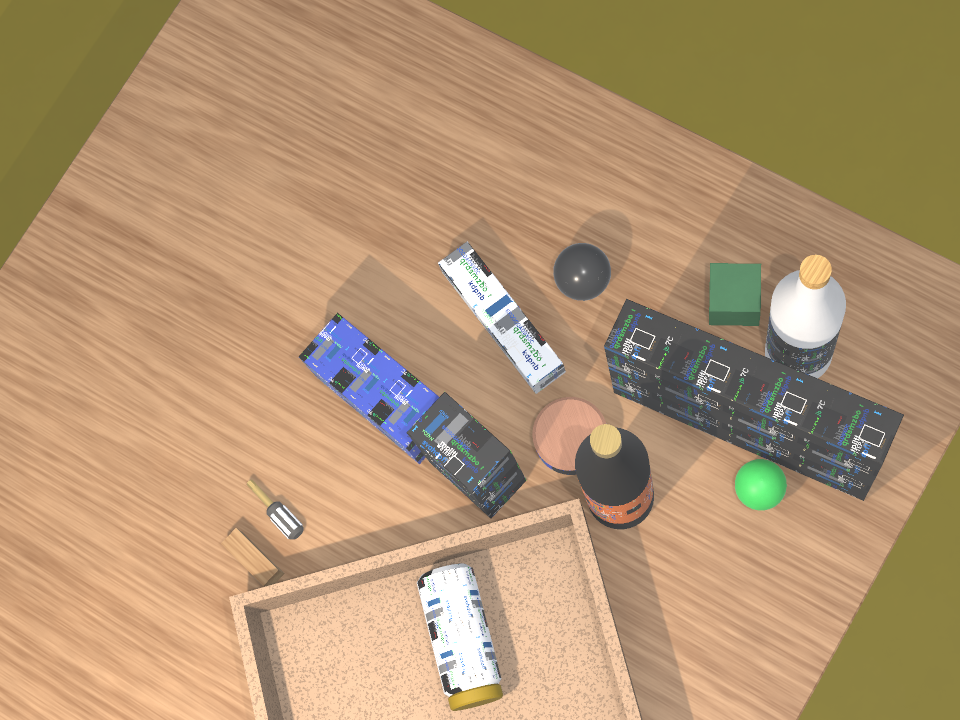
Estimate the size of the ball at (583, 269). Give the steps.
Actual size ≈ 6.5 cm
Endpoints: (562, 292), (602, 251)
Apparent size = √((602 - 562)² + (292 - 251)²) = 57 px
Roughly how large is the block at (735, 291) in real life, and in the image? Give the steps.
Actual size ≈ 7.2 cm
Endpoints: (735, 263), (735, 325)
Apparent size = 325 - 263 = 62 px
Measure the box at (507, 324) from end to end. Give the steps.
Actual size ≈ 19.3 cm
Endpoints: (452, 252), (551, 381)
Apparent size = √((551 - 452)² + (381 - 252)²) = 163 px
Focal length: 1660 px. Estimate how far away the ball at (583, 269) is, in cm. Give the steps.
Depth = focal length · actual size / apparent size = 1660 · 6.5 / 57 = 189.3 cm
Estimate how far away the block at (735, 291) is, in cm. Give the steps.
Depth = focal length · actual size / apparent size = 1660 · 7.2 / 62 = 192.8 cm
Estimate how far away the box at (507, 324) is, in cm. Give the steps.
Depth = focal length · actual size / apparent size = 1660 · 19.3 / 163 = 196.6 cm
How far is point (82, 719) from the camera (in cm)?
189.2
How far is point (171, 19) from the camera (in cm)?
211.2
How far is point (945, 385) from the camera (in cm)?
186.5
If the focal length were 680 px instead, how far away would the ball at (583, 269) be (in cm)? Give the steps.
Depth = focal length · actual size / apparent size = 680 · 6.5 / 57 = 77.5 cm
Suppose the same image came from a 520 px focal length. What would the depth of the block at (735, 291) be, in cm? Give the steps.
Depth = focal length · actual size / apparent size = 520 · 7.2 / 62 = 60.4 cm
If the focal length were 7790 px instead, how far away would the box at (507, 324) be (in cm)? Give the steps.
Depth = focal length · actual size / apparent size = 7790 · 19.3 / 163 = 922.4 cm
